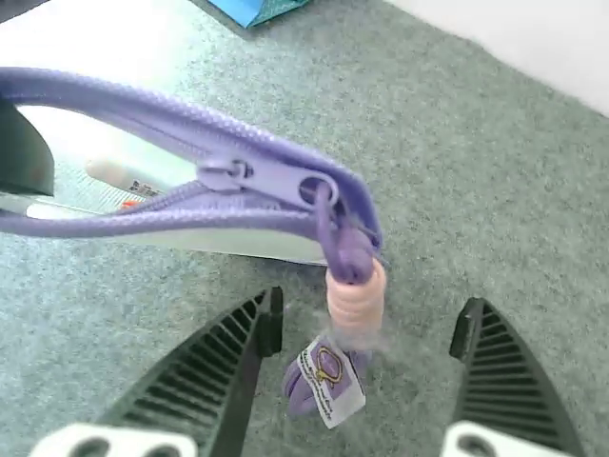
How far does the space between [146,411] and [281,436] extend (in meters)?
0.181

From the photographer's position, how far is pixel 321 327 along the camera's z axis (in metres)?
0.273

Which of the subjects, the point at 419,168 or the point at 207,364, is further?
the point at 419,168

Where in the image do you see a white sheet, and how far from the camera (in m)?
(96, 39), 0.436 m

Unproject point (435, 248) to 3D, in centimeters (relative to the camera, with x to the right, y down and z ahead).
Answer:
(8.6, 1.3, 30.3)

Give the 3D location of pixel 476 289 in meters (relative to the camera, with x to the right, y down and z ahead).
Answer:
(0.108, 0.040, 0.285)

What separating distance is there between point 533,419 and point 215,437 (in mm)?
59

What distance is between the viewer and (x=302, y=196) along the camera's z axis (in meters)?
0.113

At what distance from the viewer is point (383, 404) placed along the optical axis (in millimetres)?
248

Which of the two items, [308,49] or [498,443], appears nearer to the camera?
[498,443]

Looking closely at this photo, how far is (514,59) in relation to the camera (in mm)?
402

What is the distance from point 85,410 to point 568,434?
0.838 ft

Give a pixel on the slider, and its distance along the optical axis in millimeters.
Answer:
(229, 171), 113 millimeters

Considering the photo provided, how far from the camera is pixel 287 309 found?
279 mm

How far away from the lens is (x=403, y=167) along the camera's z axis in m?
0.343

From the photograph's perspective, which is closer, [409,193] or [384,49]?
[409,193]

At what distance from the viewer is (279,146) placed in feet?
0.355

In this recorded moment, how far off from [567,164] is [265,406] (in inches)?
11.47

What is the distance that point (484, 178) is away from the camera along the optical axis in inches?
13.19
